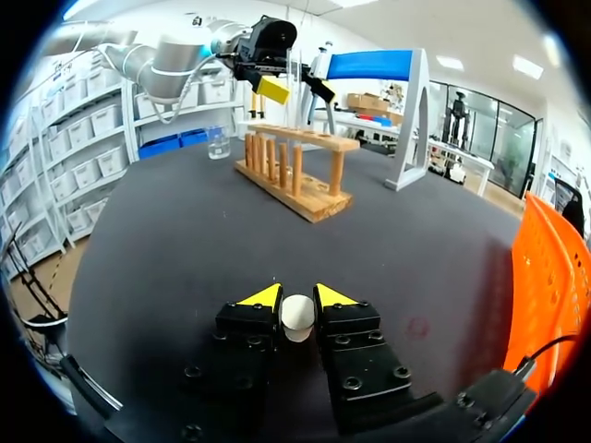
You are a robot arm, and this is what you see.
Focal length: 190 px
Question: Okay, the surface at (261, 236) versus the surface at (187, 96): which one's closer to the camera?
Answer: the surface at (261, 236)

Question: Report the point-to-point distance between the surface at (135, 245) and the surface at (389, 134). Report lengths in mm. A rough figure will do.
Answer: roughly 2044 mm

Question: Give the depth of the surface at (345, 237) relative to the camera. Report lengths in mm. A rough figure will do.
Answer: roughly 193 mm

